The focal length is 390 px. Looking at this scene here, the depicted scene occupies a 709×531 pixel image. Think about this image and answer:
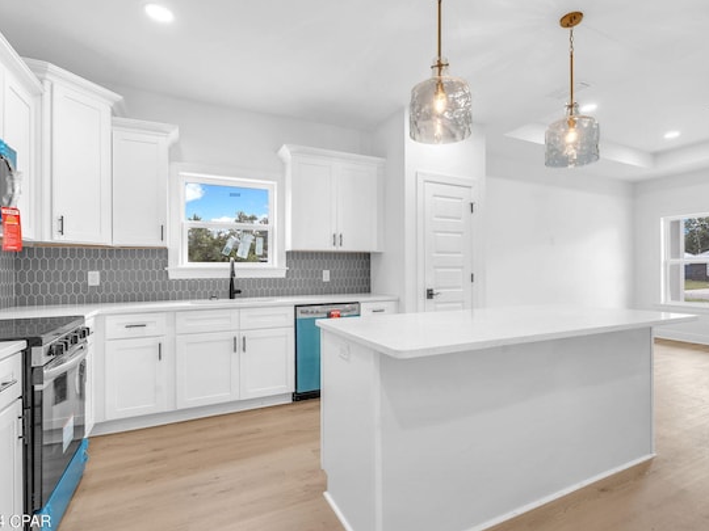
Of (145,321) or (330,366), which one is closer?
(330,366)

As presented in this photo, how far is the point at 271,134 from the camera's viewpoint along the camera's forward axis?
4.11 m

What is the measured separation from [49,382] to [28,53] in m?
2.64

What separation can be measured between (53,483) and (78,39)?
9.26ft

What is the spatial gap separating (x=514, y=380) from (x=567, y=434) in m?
0.51

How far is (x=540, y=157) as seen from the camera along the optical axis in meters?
5.30

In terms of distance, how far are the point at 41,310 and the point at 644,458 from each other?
13.5 ft

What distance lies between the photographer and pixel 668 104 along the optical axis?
389 centimetres

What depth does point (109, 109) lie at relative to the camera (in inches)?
123

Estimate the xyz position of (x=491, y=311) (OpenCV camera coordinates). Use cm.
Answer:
(89, 30, 247)

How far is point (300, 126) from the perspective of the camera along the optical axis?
4.25 meters

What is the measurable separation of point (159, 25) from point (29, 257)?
2.03 metres

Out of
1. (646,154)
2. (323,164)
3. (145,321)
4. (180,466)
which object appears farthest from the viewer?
(646,154)

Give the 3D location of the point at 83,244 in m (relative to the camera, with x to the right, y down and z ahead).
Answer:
(-2.00, -0.15, 3.02)

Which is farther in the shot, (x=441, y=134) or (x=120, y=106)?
(x=120, y=106)

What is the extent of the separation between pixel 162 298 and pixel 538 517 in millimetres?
3323

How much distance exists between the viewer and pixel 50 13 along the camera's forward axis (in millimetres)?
2602

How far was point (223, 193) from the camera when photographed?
3978 millimetres

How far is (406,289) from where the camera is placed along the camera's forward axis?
12.6 ft

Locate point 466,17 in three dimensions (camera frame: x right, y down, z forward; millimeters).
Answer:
(736, -1618, 2517)

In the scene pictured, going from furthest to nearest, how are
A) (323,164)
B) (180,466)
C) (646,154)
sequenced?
(646,154) > (323,164) > (180,466)

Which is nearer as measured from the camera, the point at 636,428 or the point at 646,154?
the point at 636,428

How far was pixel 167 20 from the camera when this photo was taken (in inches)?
104
